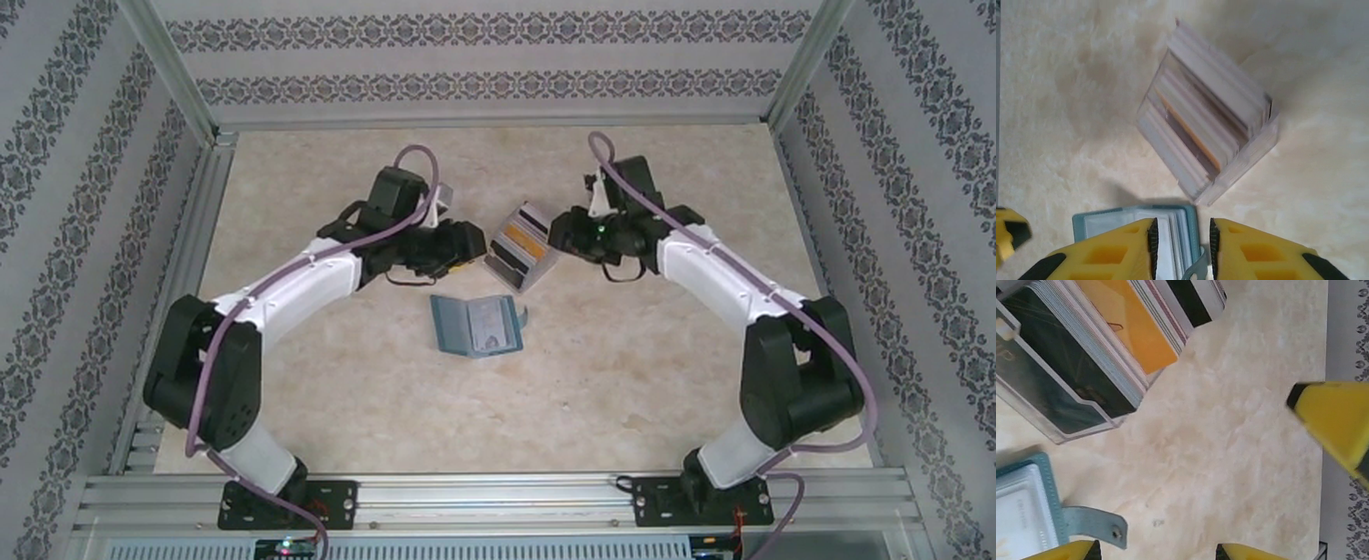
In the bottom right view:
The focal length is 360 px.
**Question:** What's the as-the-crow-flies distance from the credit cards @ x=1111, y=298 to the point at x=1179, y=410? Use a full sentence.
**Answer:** Measured in 3D, the distance from the credit cards @ x=1111, y=298 to the point at x=1179, y=410 is 0.157 metres.

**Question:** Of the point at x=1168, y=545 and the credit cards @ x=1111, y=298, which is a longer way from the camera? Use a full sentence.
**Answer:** Depth comparison of the point at x=1168, y=545 and the credit cards @ x=1111, y=298: the farther is the point at x=1168, y=545.

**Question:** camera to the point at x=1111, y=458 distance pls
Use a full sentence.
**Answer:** The estimated depth of the point at x=1111, y=458 from the camera is 0.265 metres.

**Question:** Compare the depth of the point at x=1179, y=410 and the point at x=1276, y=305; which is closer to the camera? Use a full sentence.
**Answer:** Weighing the point at x=1179, y=410 against the point at x=1276, y=305 for camera distance, the nearer is the point at x=1179, y=410.

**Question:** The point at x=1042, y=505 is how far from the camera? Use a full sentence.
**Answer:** The point at x=1042, y=505 sits 0.208 metres from the camera.

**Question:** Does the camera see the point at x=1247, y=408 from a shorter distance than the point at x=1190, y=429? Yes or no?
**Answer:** No

